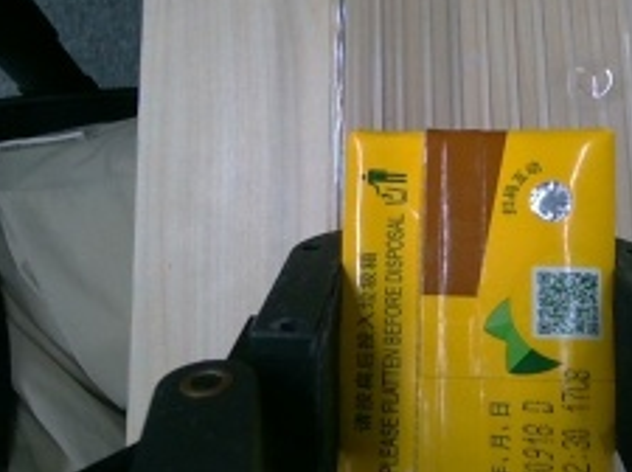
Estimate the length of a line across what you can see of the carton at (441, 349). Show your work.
Real size ≈ 3.2 cm
Edge pixels: (341, 349), (613, 349)
Size in the image = 613 - 341 = 272 px
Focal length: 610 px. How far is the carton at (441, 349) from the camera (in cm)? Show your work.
Distance from the camera = focal length * real size / size in the image = 610 * 3.2 / 272 = 7.2 cm
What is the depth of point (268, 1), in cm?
23.2
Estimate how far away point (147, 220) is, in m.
0.220
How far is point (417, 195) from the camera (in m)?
0.074
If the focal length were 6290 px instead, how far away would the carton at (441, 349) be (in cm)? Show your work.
Distance from the camera = focal length * real size / size in the image = 6290 * 3.2 / 272 = 74.0 cm
